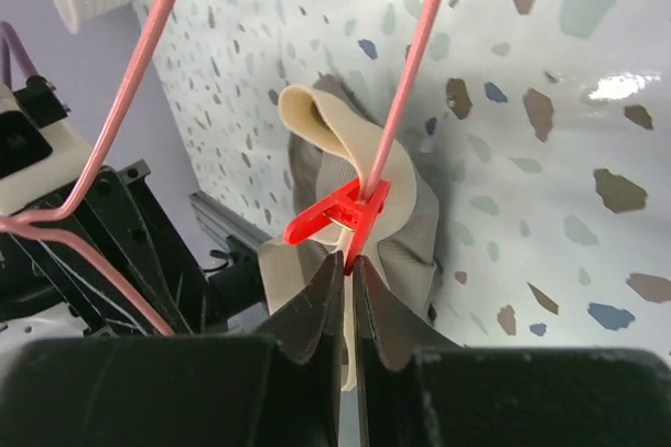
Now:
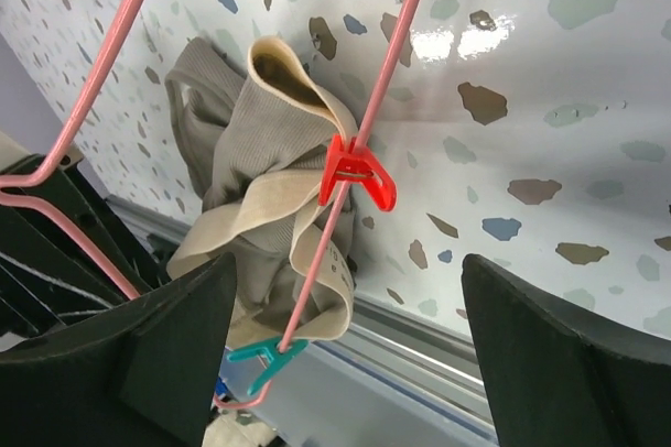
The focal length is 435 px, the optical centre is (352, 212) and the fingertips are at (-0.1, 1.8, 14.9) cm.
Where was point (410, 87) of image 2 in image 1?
[540, 161]
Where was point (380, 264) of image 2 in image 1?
[462, 319]
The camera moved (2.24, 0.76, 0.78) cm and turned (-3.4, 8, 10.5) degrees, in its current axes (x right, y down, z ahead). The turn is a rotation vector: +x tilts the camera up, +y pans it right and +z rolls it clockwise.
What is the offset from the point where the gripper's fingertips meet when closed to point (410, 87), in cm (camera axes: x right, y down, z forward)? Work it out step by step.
In image 1: (540, 161)
Lens distortion: small
Without the rotation = (540, 161) rotated by (3.4, -8, -10.5) degrees = (459, 111)
Disparity in x = 459 − 410 = 49 px
Pixels from centre = 459 − 352 = 107 px
Depth = (focal length × move right − pixels from centre × move ahead) / disparity = (435 × 2.24 − 107 × 0.78) / 49 = (974.4 − 83.46) / 49 = 890.94 / 49 = 18.2 cm
Right of the camera = (x − centre x) × depth / focal length = (410 − 352) × 18.2 / 435 = 2.4 cm
Down from the camera = (y − centre y) × depth / focal length = (87 − 212) × 18.2 / 435 = -5.2 cm
Offset = (right, down, depth) − fingertips = (2.4, -5.2, 18.2) − (-0.1, 1.8, 14.9) = (2.5, -7.0, 3.3) cm
Between the fingers? no
